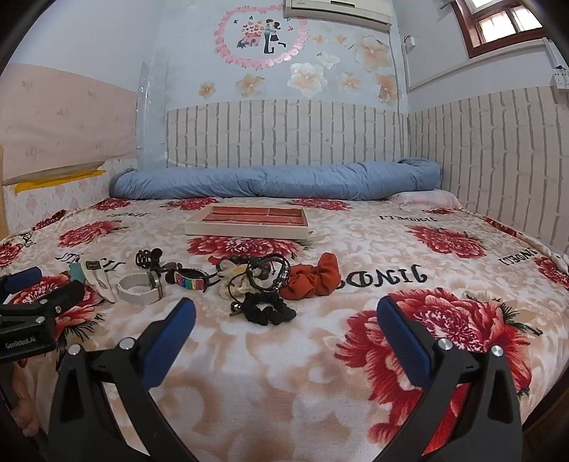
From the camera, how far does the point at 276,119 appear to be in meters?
1.360

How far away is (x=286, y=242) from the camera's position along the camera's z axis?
0.534 metres

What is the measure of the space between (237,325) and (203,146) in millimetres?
1479

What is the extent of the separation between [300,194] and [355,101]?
35.25 inches

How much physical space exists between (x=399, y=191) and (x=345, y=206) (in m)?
0.367

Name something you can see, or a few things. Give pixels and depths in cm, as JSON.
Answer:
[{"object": "orange scrunchie", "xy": [313, 279], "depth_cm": 30.7}, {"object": "black scrunchie", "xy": [269, 310], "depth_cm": 23.8}]

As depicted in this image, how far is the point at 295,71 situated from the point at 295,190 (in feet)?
3.097

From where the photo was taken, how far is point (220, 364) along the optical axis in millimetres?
173

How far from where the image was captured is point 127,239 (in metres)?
0.488

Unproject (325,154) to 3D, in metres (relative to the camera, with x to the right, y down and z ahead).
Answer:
(0.280, -0.545, 1.443)

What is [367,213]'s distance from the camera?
32.17 inches

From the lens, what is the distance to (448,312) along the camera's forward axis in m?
0.223

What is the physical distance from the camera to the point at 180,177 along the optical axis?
1.082m

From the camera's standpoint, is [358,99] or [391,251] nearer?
[391,251]

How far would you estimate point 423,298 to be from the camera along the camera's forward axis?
276mm

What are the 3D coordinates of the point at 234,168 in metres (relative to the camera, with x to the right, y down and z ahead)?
(-0.275, -0.355, 1.143)

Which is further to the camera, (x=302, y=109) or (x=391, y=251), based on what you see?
(x=302, y=109)

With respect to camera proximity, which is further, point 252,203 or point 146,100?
point 146,100
